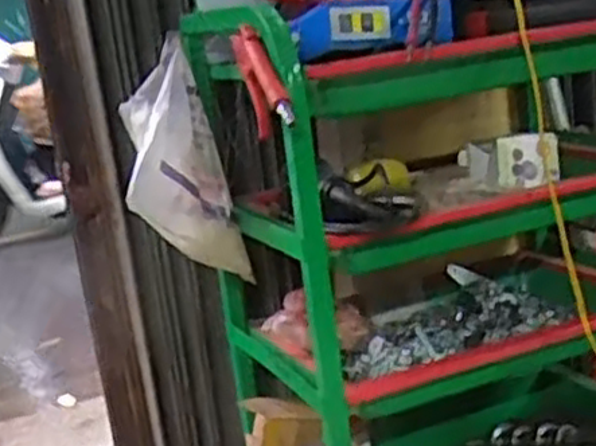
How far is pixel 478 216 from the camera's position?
1.155 metres

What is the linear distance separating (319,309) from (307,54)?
305 mm

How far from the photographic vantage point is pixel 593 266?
1.465 meters

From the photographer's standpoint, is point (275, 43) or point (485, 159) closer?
point (275, 43)

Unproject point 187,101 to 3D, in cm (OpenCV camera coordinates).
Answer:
(-14.4, -15.8, 121.3)

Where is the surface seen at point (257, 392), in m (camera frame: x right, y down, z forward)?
(-0.062, 0.262, 1.420)

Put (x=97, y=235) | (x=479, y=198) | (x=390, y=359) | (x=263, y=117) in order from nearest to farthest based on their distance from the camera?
(x=263, y=117)
(x=479, y=198)
(x=390, y=359)
(x=97, y=235)

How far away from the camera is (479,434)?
155.2cm

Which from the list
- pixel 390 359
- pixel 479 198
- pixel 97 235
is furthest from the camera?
pixel 97 235

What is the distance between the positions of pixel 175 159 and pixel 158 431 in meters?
0.578

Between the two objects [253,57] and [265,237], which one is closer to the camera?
[253,57]

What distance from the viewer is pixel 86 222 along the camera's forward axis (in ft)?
4.685

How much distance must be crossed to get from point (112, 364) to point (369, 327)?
0.448 m

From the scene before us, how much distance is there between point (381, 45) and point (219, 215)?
299mm

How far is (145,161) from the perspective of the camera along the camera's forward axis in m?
1.098

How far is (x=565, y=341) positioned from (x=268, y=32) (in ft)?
1.904

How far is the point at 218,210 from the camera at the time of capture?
1.204 meters

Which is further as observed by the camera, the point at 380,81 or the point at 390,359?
the point at 390,359

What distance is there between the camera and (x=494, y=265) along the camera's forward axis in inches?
60.33

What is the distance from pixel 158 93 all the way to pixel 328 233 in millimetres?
314

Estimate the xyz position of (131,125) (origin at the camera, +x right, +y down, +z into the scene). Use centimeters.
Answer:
(-22.9, -13.3, 127.5)

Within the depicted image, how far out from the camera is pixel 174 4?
131.5 centimetres

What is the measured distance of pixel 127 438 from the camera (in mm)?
1563
